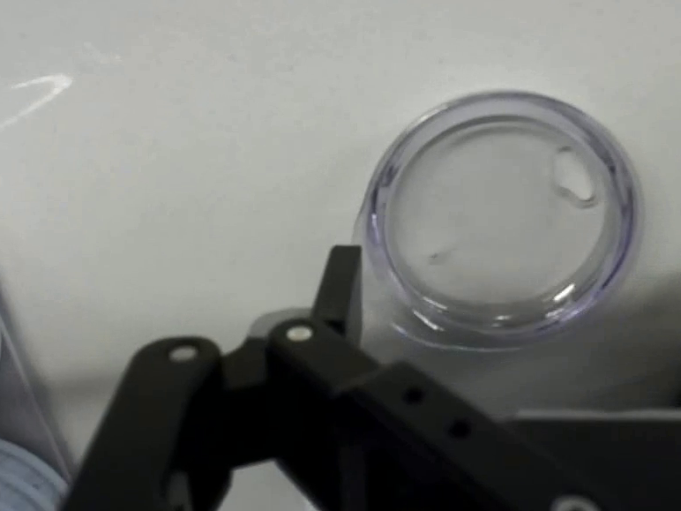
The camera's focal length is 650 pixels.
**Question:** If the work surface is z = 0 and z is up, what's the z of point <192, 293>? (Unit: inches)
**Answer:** 0 inches

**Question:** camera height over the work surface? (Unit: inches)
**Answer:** 7 inches

